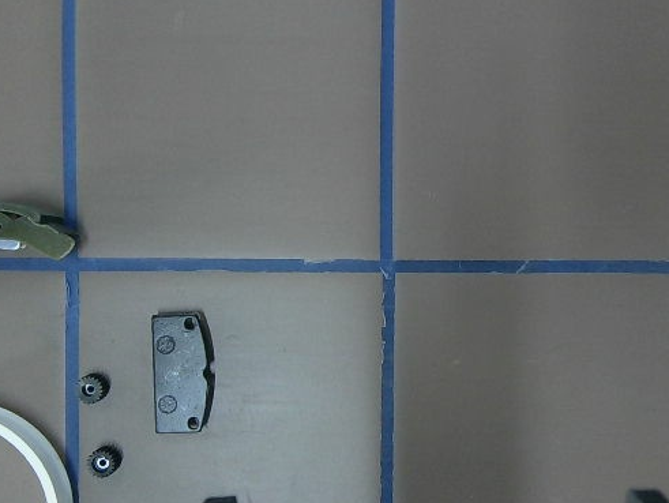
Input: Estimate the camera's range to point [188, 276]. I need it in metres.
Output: 0.49 m
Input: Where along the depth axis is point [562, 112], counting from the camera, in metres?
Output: 0.48 m
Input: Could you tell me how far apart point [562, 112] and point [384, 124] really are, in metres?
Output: 0.14 m
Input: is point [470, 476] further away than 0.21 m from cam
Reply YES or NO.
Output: YES
